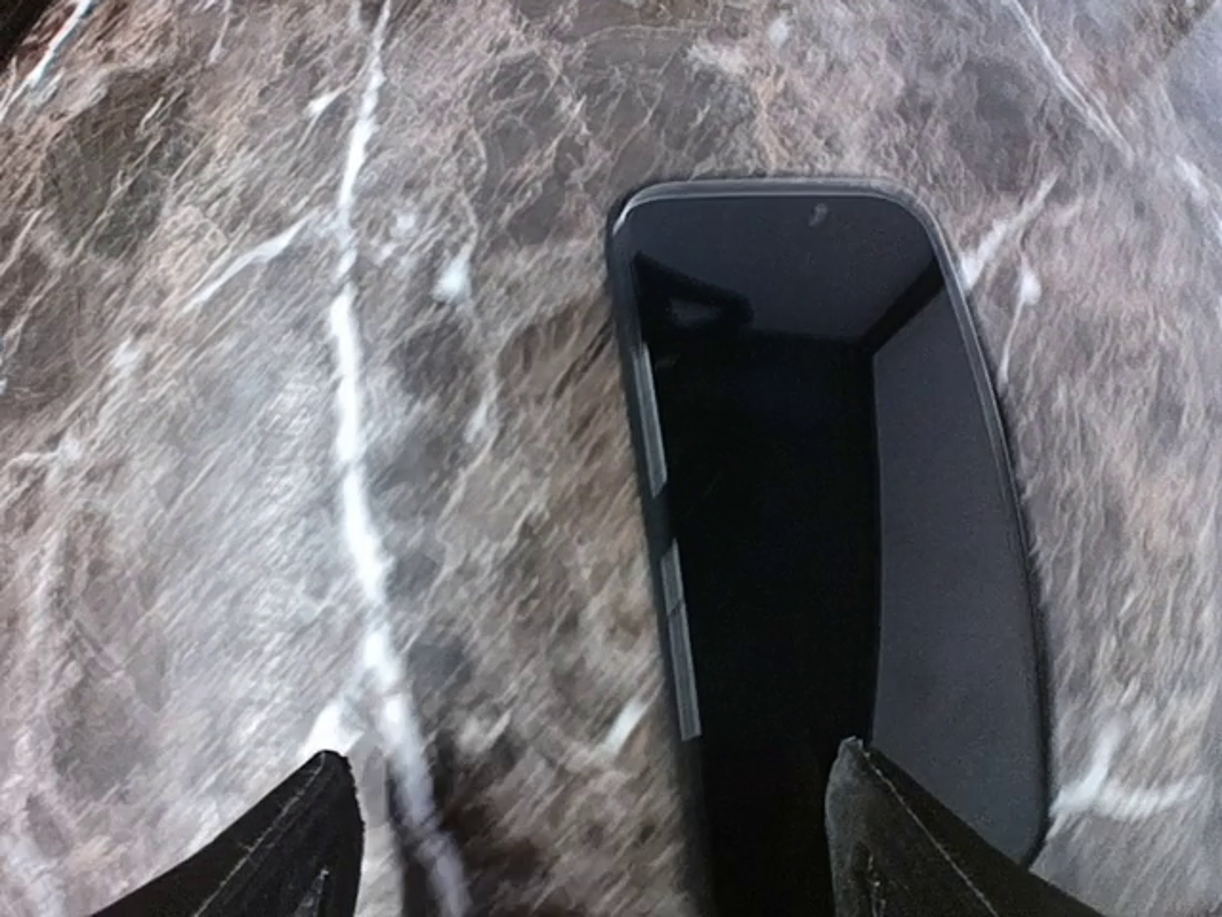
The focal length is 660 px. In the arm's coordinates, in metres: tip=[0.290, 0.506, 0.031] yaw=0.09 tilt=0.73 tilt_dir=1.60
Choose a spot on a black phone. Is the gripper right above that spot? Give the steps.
Black phone: pixel (837, 549)
Spot straight below the gripper: (591, 775)
Offset right in the image ≈ 0.043 m
Offset up in the image ≈ 0.039 m
Image right, in the arm's axes = (cos(yaw), sin(yaw)) = (cos(0.09), sin(0.09)) = (0.996, 0.090)
Image up, in the arm's axes = (-sin(yaw), cos(yaw)) = (-0.090, 0.996)
Move = offset right · image right + offset up · image up = 0.043 · (0.996, 0.090) + 0.039 · (-0.090, 0.996) = (0.039, 0.043) m
Target = tip + move = (0.290, 0.506) + (0.039, 0.043) = (0.329, 0.549) m
Distance to move = √(0.039² + 0.043²) = 0.058 m
Lined up (within 0.02 m)? 0.058 ≥ 0.02, so no
